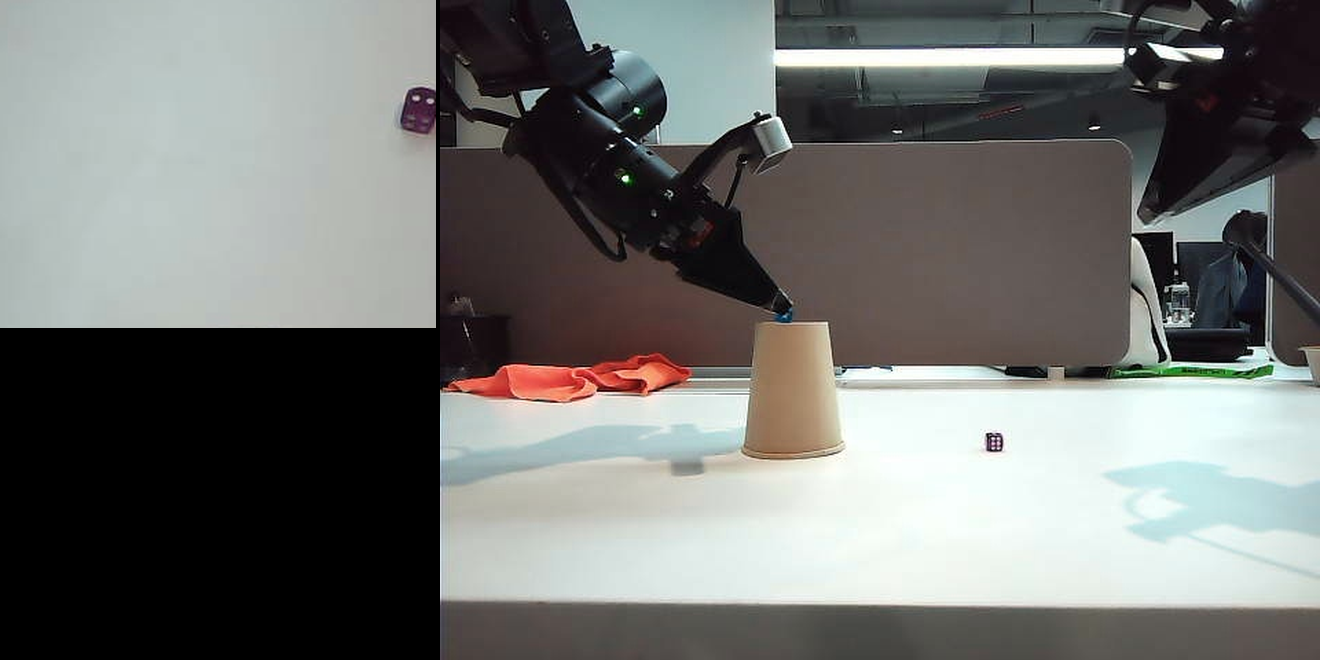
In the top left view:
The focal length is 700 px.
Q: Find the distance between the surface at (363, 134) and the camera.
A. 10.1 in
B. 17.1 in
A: A
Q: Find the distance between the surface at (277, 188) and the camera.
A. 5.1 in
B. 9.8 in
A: B
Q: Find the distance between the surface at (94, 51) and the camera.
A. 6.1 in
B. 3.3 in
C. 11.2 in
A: C
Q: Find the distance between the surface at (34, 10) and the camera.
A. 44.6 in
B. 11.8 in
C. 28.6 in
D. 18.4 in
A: B
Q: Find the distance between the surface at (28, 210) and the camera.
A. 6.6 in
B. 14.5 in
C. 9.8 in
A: C
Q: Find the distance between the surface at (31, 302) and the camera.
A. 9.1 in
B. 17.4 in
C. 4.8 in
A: A
